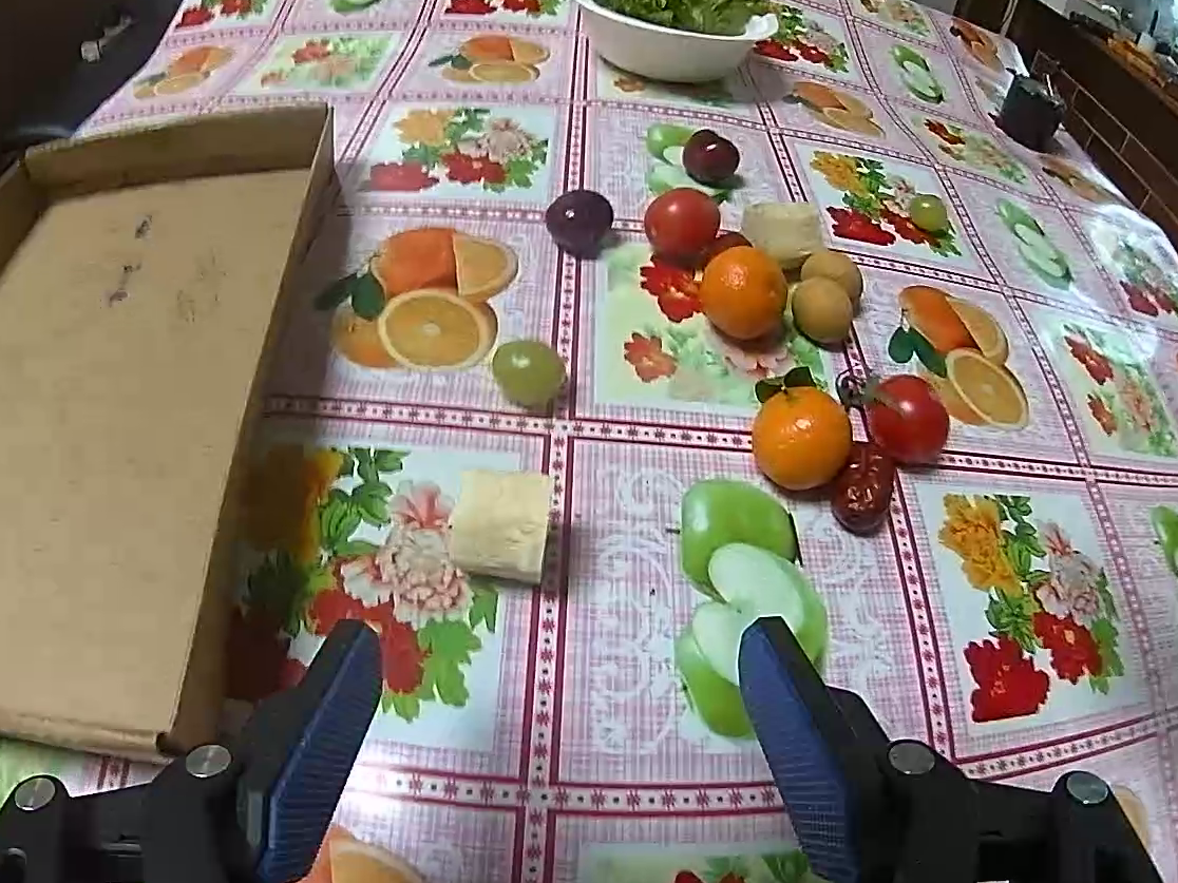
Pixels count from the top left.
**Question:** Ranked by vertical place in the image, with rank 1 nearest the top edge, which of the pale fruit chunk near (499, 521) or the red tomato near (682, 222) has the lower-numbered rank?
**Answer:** the red tomato

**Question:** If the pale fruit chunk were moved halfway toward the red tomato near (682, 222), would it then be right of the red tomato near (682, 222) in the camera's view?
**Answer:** no

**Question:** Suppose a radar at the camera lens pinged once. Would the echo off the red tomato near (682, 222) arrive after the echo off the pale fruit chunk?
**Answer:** yes

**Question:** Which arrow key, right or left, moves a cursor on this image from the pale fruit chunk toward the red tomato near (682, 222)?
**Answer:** right

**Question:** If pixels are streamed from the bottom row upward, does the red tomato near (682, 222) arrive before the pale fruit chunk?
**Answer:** no

